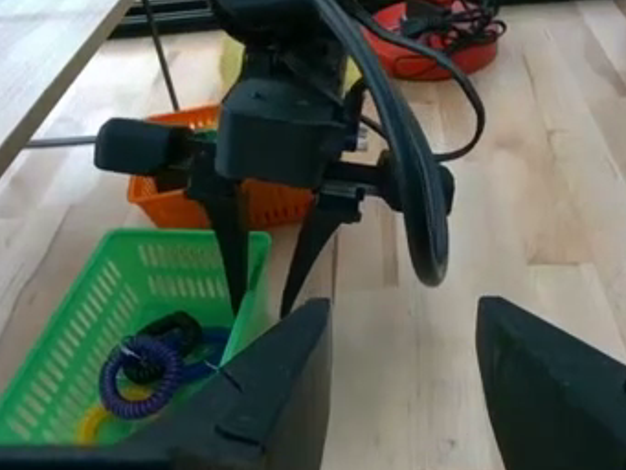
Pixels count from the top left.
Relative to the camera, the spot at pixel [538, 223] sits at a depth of seventeen inches.
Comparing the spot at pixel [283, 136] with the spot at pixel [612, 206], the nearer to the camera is the spot at pixel [283, 136].
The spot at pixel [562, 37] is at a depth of twenty-four inches.
